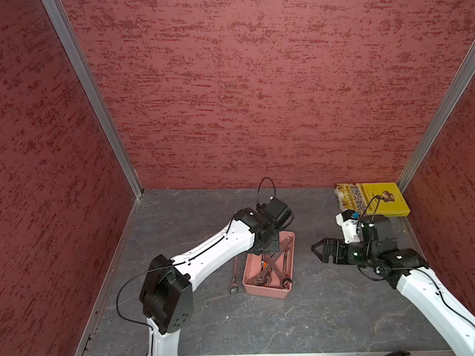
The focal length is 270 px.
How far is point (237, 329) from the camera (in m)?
0.852
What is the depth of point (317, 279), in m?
0.963
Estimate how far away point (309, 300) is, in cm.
91.3
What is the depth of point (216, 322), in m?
0.867
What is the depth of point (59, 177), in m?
0.771
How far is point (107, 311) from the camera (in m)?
0.886
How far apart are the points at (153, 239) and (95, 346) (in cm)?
39.8
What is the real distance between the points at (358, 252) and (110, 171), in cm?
93.6
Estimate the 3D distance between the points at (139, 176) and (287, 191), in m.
0.667
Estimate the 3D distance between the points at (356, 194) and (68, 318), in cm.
113.8
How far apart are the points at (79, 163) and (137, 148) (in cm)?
27.2
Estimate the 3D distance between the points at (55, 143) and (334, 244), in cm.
81.5
